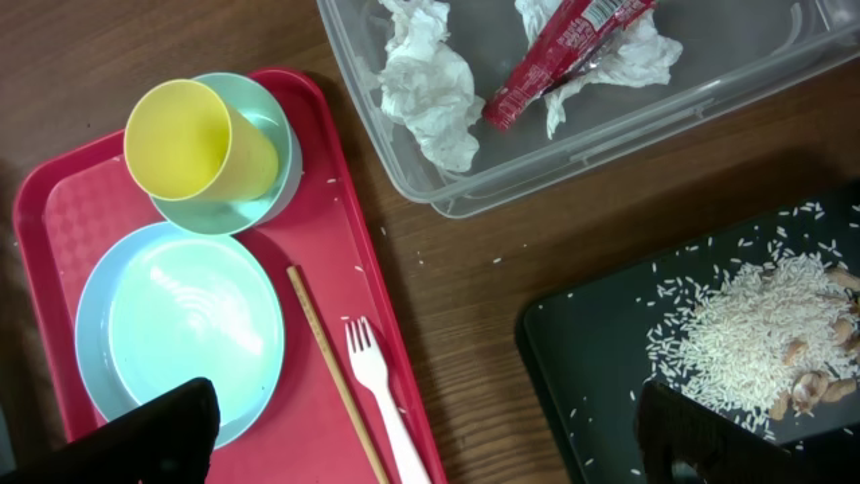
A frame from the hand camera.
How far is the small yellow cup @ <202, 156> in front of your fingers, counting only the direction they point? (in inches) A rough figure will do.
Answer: It's 9 inches.
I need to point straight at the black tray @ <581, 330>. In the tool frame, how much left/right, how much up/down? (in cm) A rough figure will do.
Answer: Shift 11 centimetres to the right and 12 centimetres down.
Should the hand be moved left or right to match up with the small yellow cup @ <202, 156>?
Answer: Hmm, left.
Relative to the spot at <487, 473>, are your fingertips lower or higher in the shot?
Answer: The fingertips are higher in the shot.
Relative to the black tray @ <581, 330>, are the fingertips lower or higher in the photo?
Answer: The fingertips are lower in the photo.
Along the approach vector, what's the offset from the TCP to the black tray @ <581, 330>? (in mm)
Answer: Roughly 187 millimetres.
